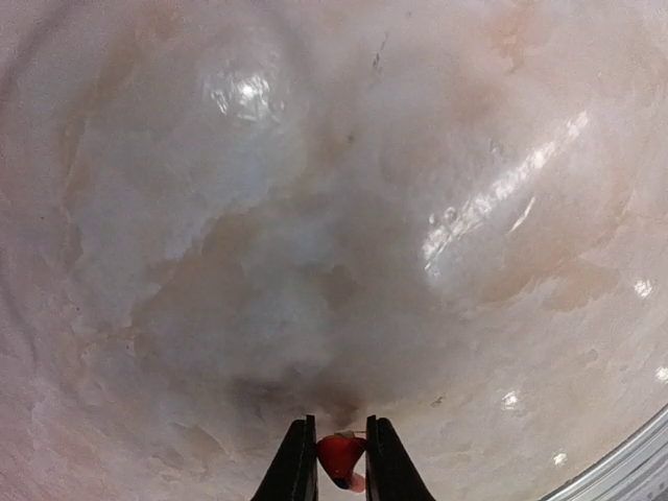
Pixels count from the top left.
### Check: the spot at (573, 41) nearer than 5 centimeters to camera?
No.

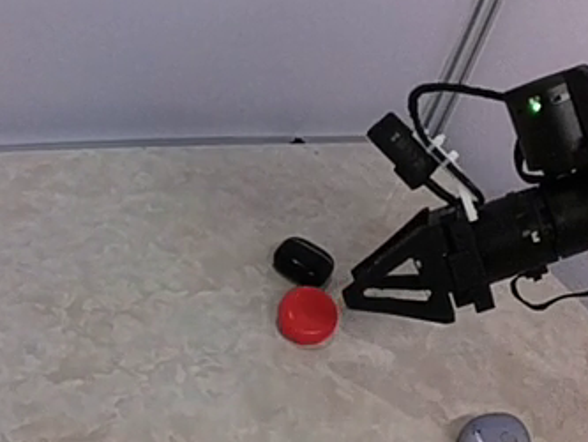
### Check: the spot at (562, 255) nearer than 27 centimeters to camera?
No.

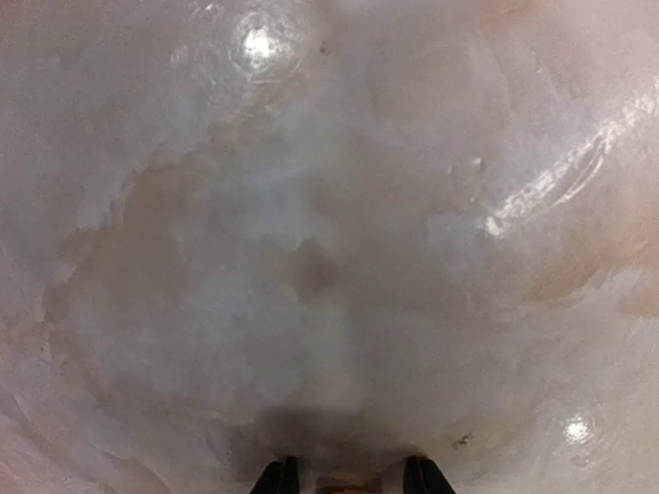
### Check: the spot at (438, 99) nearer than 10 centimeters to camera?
Yes.

